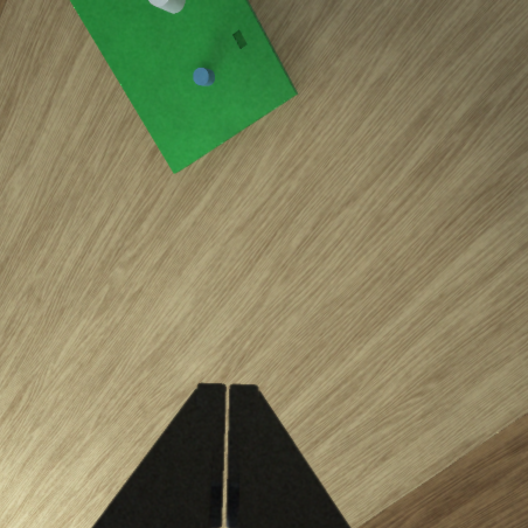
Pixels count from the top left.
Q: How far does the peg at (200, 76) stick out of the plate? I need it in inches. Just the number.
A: 0.7
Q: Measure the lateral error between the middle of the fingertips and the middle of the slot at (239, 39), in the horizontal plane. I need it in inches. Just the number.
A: 5.8
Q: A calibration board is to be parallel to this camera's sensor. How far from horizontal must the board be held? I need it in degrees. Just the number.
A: 22
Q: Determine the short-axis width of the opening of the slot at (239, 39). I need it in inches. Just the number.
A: 0.3
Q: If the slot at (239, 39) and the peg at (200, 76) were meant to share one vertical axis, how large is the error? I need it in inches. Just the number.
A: 1.6
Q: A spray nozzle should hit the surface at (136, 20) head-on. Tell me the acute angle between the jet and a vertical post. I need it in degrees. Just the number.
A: 0
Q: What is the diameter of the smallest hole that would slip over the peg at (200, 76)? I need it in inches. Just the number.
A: 0.6
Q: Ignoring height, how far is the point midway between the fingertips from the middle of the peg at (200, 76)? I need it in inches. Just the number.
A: 5.7
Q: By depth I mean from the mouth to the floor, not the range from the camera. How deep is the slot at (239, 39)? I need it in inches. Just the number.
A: 0.2
